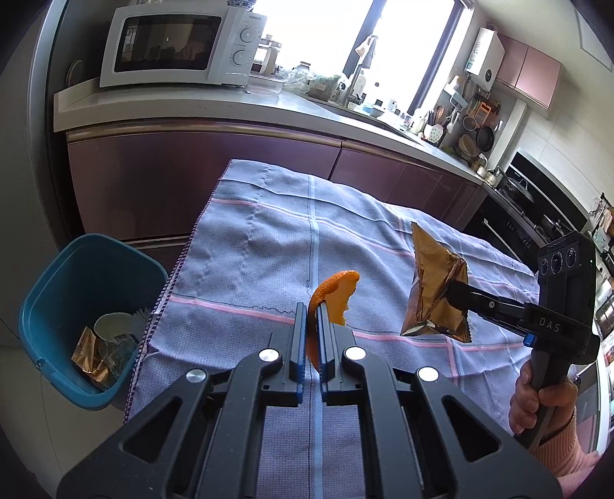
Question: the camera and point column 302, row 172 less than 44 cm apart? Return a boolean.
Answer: false

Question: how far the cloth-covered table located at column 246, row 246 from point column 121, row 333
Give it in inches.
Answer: Estimated: 10 in.

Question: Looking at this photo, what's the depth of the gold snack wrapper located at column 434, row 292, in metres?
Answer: Its depth is about 0.14 m.

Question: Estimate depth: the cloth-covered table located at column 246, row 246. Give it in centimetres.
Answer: 23 cm from the camera.

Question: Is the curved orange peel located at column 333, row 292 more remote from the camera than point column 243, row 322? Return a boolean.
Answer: false

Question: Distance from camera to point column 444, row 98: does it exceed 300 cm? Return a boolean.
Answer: false

